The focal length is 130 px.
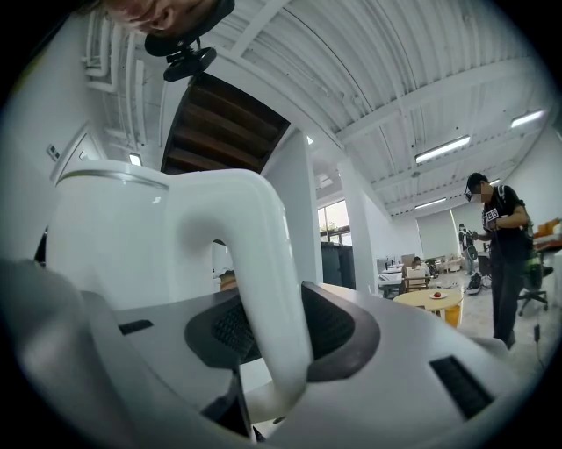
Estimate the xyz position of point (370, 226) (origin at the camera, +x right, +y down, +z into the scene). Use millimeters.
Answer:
(1188, 75, 1614)

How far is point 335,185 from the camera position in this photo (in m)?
3.918

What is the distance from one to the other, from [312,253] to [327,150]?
1638 mm

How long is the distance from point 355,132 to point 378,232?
4.310 meters

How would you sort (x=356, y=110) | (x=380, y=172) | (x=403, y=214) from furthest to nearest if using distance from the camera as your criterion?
(x=403, y=214), (x=380, y=172), (x=356, y=110)

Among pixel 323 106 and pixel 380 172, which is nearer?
pixel 323 106

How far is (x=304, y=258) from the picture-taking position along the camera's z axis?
1128mm

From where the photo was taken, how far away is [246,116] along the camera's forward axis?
1353 millimetres

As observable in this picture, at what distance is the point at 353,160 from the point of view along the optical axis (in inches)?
81.99

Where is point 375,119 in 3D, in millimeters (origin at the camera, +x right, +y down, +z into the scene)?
(1276, -1403, 1335)

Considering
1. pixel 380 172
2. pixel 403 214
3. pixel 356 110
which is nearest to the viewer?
pixel 356 110

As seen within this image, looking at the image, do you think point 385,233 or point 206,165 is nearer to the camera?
point 206,165

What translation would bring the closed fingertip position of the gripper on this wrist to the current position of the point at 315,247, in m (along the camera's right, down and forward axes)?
(0.282, 0.169, 0.972)

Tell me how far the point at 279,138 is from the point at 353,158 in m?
1.418

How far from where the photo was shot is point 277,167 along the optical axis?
1.803 metres

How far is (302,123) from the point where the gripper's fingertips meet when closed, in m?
1.878

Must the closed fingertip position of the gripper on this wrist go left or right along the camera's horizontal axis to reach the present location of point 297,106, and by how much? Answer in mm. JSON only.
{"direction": "right", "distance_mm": 173}

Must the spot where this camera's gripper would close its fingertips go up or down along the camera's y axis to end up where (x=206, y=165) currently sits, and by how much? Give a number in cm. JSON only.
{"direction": "up", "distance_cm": 81.4}

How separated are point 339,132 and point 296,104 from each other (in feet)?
3.029

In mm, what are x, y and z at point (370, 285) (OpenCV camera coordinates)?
(1112, 820, 1414)

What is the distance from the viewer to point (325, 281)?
1.350 meters

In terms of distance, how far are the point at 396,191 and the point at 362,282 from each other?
11.145 ft

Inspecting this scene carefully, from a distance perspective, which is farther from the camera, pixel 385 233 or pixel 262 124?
pixel 385 233

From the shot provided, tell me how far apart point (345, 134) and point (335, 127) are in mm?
192

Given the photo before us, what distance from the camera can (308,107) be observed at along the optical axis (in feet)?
4.292

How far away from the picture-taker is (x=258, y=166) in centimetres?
187.4

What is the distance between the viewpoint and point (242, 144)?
1622 millimetres
